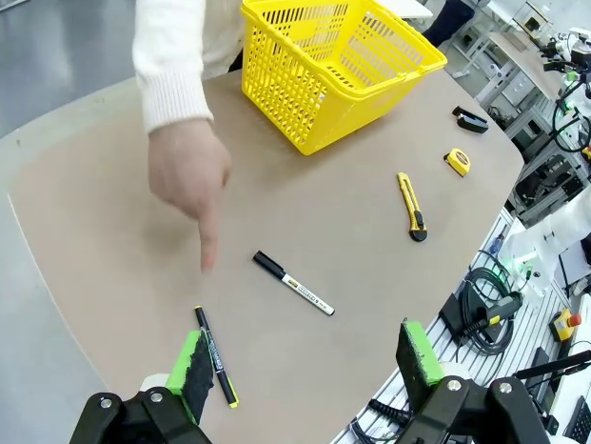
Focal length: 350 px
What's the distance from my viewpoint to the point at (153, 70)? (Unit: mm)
The depth is 342 millimeters.
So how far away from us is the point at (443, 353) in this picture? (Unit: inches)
Estimated at 26.6 inches.
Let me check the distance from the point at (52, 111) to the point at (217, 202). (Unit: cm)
It's about 167.1 centimeters.
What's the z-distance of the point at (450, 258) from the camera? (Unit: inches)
I'd say 23.9 inches.
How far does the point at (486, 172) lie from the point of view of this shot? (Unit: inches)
It's 31.1 inches away.
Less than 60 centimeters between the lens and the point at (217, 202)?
yes
